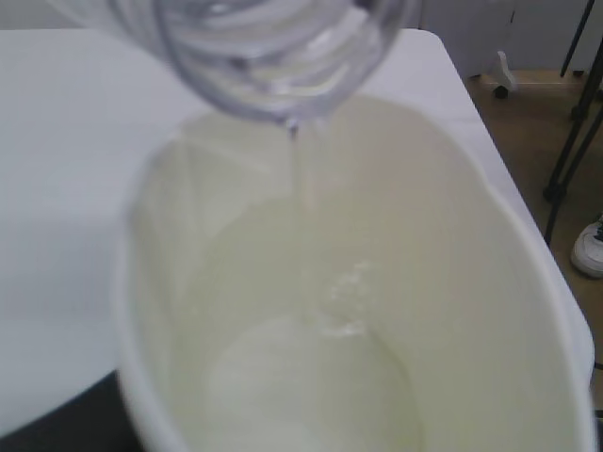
Point 532,200 appears at a camera distance of 131.5cm.
Point 399,74 lies at roughly 42.1cm from the camera.
The range from the camera to point 568,104 is 168.4cm.
Looking through the camera, point 401,67 is about 43.3cm away.
From point 568,104 to point 343,423 it is 182.7cm.
By my estimate, point 566,200 is 134.6cm from the camera.
